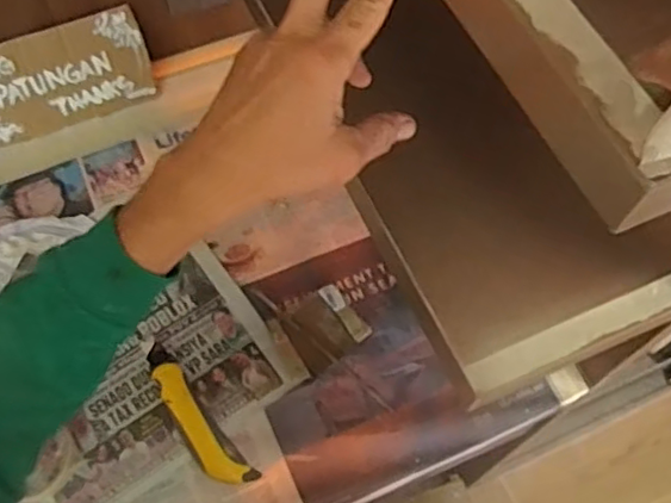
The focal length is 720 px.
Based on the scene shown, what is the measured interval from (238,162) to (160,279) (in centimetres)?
8.6

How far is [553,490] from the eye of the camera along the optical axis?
58.46 inches

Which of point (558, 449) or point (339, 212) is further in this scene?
point (558, 449)

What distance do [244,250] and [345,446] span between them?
0.24 metres

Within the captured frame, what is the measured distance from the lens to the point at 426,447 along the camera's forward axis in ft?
2.41

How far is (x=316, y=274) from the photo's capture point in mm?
807

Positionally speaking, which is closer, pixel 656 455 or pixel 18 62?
pixel 18 62

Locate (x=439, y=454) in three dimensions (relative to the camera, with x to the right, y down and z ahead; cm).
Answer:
(10.4, 20.5, 73.3)

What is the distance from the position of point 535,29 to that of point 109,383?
587 millimetres

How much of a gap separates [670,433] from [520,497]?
1.078ft

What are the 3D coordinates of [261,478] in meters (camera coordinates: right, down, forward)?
(-0.073, 0.225, 0.717)

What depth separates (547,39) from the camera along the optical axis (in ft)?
0.99

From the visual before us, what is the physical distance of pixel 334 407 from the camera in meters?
0.75

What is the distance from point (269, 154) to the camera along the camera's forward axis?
0.36 meters

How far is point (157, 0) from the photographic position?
858 millimetres

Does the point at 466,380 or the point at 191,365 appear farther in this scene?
the point at 191,365

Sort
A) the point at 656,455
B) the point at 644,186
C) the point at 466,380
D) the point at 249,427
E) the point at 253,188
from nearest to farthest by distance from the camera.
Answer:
the point at 644,186 → the point at 253,188 → the point at 466,380 → the point at 249,427 → the point at 656,455

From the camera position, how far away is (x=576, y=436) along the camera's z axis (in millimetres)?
1494

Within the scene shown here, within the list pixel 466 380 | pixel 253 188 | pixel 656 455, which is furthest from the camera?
pixel 656 455

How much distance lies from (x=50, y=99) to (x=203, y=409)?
0.42 m

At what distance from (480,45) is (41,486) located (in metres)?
0.59

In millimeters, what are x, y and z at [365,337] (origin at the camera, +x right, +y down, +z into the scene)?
(32, 92, 769)

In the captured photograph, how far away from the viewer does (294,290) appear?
803 mm
